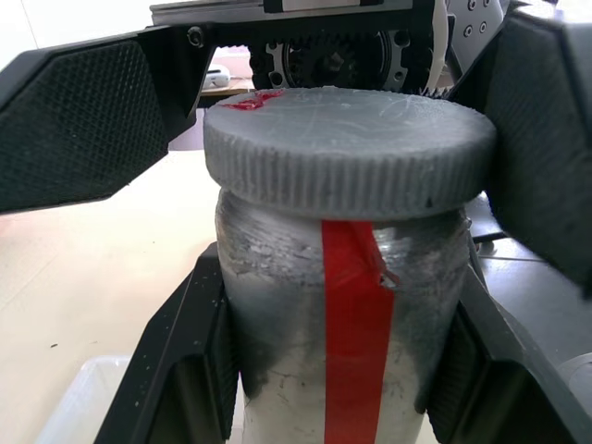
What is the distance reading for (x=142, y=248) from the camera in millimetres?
362

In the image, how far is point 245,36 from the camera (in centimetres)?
10.2

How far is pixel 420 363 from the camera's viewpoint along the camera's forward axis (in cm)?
6.3

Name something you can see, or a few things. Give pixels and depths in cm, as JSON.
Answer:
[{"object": "jar", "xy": [342, 315], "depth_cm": 5.7}]

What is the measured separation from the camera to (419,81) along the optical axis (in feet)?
0.37

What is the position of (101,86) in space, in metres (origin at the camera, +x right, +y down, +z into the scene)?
(-0.034, -0.024, 0.063)

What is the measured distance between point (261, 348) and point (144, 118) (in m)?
0.05

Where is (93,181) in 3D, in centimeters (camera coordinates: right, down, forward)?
(-3.6, -0.7, 6.4)

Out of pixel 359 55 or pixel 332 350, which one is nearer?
pixel 332 350

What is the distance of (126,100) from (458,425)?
86mm

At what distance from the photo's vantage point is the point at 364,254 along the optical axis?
0.05 metres

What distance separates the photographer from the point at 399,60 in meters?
0.11

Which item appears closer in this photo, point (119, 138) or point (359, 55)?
point (119, 138)

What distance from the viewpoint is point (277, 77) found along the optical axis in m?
0.11

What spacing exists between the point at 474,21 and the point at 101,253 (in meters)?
0.36

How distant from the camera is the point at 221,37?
10.2 centimetres

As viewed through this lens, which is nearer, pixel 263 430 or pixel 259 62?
pixel 263 430

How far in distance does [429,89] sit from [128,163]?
0.300 ft
